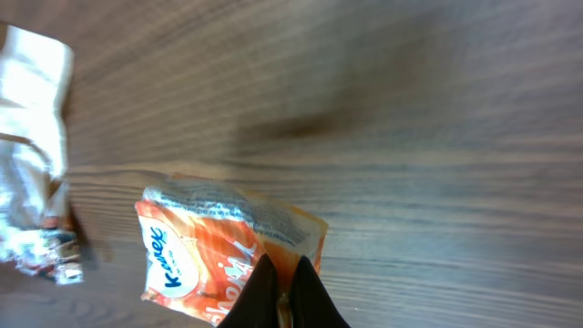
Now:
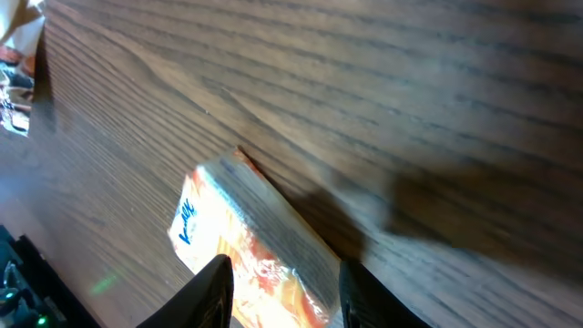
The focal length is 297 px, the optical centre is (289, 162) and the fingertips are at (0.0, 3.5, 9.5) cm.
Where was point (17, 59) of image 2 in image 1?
[56, 222]
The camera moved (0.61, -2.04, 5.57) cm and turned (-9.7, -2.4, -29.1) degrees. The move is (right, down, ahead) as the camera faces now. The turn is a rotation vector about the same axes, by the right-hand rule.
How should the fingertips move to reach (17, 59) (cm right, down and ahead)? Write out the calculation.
Same point in image 1: (56, 222)
Lens distortion: small
Without the rotation = (56, 222) rotated by (9.7, 2.4, 29.1) degrees = (85, 57)
Disparity in x = 85 - 17 = 68 px
Pixels from centre = 85 - 289 = -204 px
Depth = (focal length × move right - pixels from centre × move ahead) / disparity = (297 × 0.61 - (-204) × 5.57) / 68 = (181.17 - (-1136.28)) / 68 = 1317.45 / 68 = 19.4 cm
Right of the camera ≈ -17.9 cm
Down from the camera ≈ -6.8 cm
From the fingertips = (right, down, depth) - fingertips = (-17.9, -6.8, 19.4) - (0.0, 3.5, 9.5) = (-17.9, -10.3, 9.9) cm
Is that point where the fingertips would close? no
